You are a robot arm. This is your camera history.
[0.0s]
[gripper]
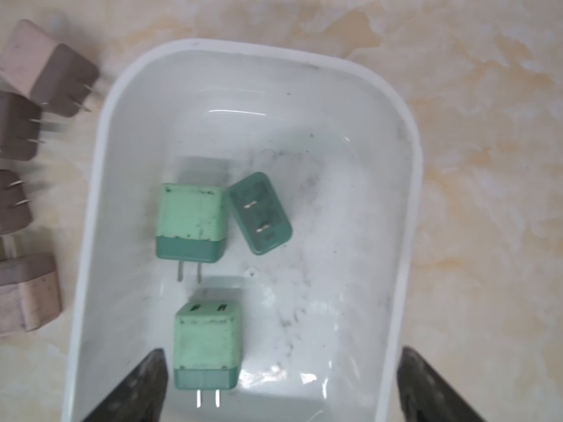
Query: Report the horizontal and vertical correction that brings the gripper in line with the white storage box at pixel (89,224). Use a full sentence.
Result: For a straight-on approach to the white storage box at pixel (89,224), shift the end effector 4.0 inches left and 0.5 inches up.
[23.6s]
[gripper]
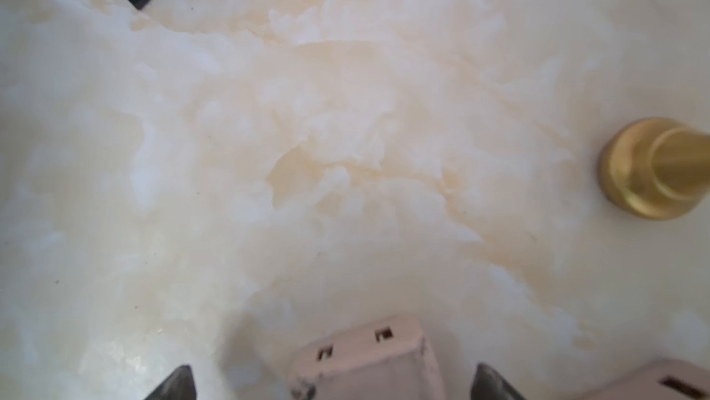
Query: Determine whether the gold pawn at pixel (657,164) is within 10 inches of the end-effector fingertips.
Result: yep
